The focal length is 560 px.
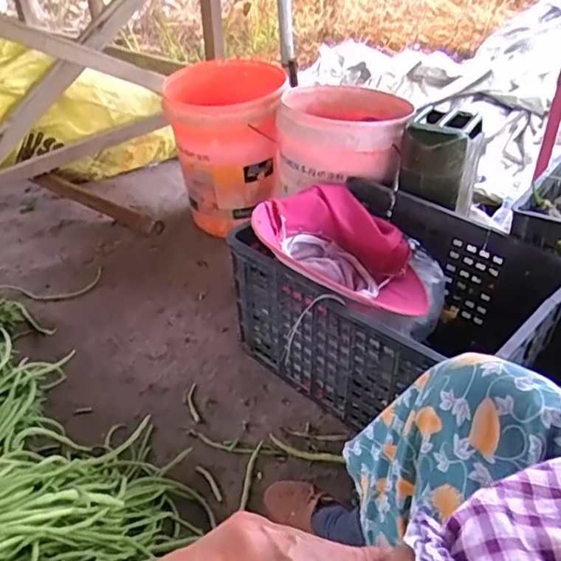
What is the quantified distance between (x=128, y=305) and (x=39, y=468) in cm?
59.5

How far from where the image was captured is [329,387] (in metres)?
0.967

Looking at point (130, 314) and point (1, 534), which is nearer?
point (1, 534)

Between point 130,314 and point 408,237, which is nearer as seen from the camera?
point 408,237

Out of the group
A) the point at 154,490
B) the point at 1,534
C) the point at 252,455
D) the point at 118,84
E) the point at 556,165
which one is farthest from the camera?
the point at 118,84

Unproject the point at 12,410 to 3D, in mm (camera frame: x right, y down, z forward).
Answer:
(-395, 192, 828)

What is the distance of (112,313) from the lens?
1.251m

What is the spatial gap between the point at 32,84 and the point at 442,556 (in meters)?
1.466

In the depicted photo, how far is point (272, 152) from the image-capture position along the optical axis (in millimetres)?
1301

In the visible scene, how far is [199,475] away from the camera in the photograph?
89.0cm

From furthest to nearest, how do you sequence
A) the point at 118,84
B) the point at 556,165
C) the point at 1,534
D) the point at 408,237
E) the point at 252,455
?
the point at 118,84
the point at 556,165
the point at 408,237
the point at 252,455
the point at 1,534

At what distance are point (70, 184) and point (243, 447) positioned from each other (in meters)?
1.011

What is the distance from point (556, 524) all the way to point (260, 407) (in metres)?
0.763

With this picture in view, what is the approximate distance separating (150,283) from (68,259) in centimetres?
21.4

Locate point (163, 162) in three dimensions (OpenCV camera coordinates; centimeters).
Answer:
(-38.4, -38.6, 184.1)

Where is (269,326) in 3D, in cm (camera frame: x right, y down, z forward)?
(-1.9, 8.3, 101.2)

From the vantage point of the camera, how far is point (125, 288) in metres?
1.315

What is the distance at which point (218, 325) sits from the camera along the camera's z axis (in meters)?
1.218

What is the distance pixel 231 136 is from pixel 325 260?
1.357ft

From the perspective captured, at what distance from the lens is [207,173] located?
4.390 feet

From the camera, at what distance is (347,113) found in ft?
4.583

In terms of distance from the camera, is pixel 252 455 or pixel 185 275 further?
pixel 185 275

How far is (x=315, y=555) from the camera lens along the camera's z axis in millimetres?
249
